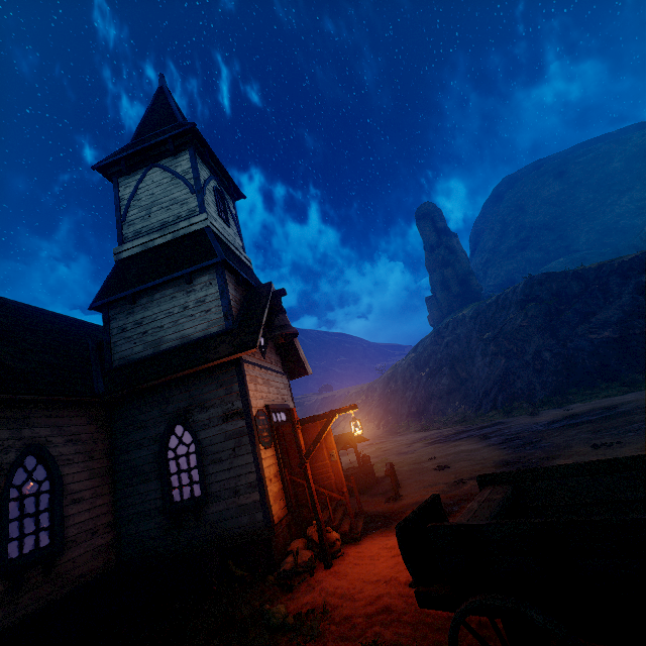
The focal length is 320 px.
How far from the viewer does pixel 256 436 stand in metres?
7.97

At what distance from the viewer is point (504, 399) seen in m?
28.3

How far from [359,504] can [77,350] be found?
1020 cm

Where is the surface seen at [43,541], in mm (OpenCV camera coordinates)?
(-7561, 5920, 8750)

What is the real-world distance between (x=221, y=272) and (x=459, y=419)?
1112 inches

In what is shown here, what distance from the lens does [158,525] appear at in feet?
25.7

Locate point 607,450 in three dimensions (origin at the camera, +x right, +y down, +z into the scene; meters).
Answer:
(8.28, 3.72, 9.41)

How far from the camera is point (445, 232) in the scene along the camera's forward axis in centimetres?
6969

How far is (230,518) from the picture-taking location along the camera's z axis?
24.7 ft

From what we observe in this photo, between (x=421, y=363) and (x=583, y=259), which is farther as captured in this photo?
(x=583, y=259)

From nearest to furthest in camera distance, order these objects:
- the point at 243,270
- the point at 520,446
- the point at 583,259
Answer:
the point at 243,270, the point at 520,446, the point at 583,259

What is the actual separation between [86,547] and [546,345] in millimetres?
33474

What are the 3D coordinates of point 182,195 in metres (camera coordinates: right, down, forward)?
(-4.77, -4.33, 10.95)

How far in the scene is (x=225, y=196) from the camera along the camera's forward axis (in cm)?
1348

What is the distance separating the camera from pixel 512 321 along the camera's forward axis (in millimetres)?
35469

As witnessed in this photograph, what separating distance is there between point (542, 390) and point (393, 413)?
22021mm

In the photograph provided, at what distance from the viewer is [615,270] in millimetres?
28531

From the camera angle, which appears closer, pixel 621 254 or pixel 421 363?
pixel 421 363

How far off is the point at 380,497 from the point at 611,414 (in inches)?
445

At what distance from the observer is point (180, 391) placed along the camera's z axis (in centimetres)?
862

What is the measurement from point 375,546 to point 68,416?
7.83 m

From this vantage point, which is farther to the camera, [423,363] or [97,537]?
[423,363]

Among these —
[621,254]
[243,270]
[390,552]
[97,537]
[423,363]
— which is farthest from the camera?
[621,254]
